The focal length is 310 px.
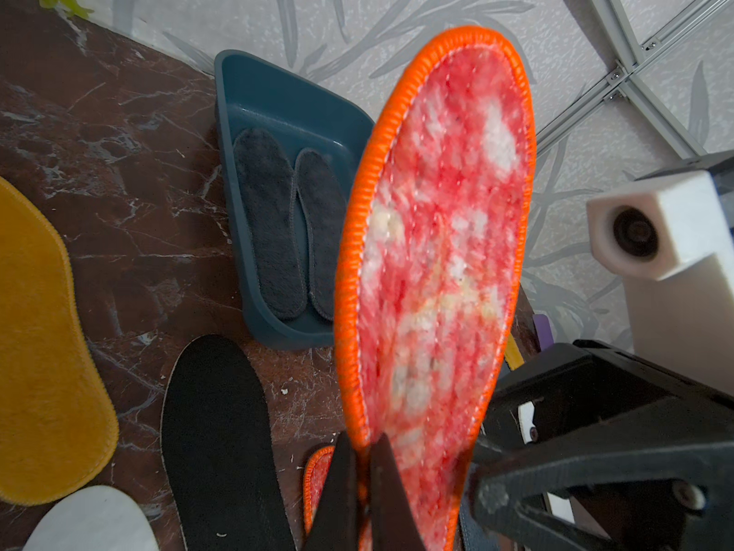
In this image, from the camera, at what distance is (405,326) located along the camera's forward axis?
95 millimetres

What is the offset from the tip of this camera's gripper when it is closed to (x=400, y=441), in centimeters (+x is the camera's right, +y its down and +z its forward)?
(0.9, -0.2, 0.1)

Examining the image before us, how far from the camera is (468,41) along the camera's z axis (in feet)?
0.303

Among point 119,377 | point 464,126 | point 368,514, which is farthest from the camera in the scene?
point 119,377

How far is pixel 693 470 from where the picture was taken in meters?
0.088

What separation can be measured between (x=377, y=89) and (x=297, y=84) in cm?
18.9

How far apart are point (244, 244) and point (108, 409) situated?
14.3 centimetres

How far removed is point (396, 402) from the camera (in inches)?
3.73

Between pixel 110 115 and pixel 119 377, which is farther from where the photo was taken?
pixel 110 115

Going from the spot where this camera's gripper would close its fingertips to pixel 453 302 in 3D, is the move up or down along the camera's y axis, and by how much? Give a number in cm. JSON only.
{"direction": "up", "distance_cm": 4.1}

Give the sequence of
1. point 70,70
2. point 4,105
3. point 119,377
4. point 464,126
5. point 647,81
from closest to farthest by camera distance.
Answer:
point 464,126 < point 119,377 < point 4,105 < point 70,70 < point 647,81

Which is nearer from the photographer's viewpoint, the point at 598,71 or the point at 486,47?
the point at 486,47

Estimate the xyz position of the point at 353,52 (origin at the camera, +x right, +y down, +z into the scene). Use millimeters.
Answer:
(-21, -336, 494)

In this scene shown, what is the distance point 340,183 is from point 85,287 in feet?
1.084

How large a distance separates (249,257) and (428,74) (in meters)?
0.210

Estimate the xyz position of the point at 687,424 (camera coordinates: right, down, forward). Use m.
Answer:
(0.100, 0.043, 0.095)

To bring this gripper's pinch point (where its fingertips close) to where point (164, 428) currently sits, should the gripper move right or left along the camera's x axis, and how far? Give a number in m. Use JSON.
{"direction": "left", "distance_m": 0.150}

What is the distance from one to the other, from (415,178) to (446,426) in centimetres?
7.8

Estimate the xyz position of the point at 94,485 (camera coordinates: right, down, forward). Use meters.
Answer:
(-0.175, 0.126, 0.201)

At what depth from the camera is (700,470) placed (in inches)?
3.46

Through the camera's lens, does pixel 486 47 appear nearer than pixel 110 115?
Yes

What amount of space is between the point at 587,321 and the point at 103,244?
0.833 meters

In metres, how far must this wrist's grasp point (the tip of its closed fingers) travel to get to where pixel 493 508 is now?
0.044

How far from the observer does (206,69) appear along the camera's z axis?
17.69 inches

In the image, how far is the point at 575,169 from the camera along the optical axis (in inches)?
28.25

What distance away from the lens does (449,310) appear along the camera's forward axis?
0.105 meters

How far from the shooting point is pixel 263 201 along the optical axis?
366mm
